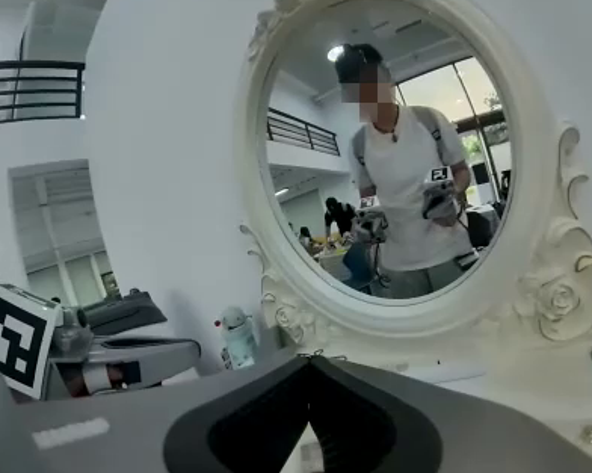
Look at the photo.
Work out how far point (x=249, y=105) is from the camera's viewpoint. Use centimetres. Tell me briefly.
Approximately 45.0 cm.
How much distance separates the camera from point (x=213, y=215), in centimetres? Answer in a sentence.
Point (x=213, y=215) sits about 59.8 cm away.
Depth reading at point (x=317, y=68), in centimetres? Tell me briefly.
38.9 cm, roughly.
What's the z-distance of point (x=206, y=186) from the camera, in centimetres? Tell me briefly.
About 59.2 cm from the camera.
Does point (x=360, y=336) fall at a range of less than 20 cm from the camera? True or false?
False.
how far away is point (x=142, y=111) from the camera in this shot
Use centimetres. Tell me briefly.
Somewhere near 75.3 cm.
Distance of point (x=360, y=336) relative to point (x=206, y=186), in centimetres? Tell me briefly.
Looks like 52.2 cm.
